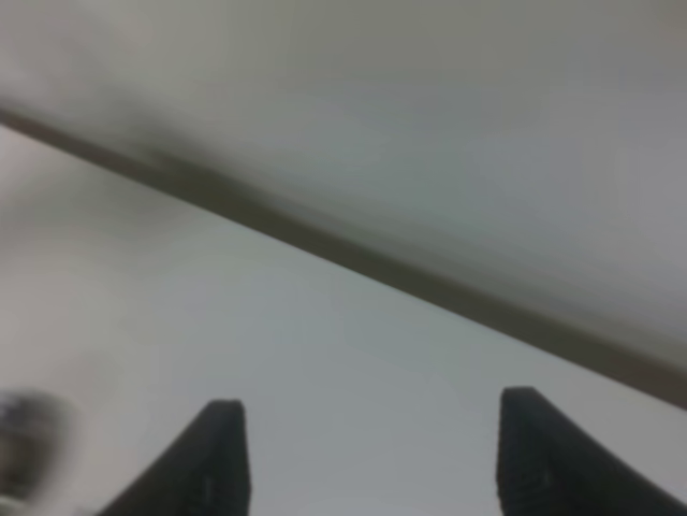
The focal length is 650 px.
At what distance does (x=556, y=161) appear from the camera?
11.75 inches

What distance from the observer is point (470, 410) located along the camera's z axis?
1.130 ft

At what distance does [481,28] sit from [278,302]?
22.4 centimetres

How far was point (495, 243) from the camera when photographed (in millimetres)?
394

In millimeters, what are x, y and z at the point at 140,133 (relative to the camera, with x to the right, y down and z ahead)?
(-167, -102, 534)

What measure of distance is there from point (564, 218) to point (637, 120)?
9.2cm

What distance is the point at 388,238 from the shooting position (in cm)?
46.3

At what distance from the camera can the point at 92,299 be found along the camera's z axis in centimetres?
46.6

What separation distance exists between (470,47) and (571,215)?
0.378 feet

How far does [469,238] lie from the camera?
0.40 metres

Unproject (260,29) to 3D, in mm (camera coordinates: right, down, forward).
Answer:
(-42, -112, 320)

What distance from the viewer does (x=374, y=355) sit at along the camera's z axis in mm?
377

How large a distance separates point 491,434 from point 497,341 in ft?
0.17

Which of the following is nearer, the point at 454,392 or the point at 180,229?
the point at 454,392

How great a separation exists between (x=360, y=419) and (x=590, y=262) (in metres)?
0.15

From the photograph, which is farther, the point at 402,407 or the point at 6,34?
the point at 6,34

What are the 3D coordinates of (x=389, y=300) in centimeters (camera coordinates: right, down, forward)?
(2.6, 2.5, 39.2)

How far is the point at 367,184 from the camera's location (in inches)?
16.20

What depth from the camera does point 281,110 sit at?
1.259 feet

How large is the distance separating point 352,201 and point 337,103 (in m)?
0.11
